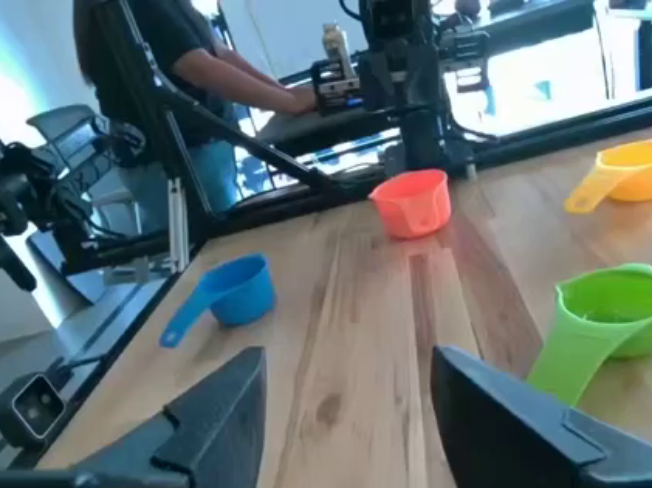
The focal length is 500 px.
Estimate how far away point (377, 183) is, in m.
0.732
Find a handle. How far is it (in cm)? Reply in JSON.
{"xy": [199, 301], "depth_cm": 49.2}
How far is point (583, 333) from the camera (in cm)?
30.0
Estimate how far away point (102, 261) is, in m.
0.874
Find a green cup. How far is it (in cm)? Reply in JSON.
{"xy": [615, 302], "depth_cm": 34.0}
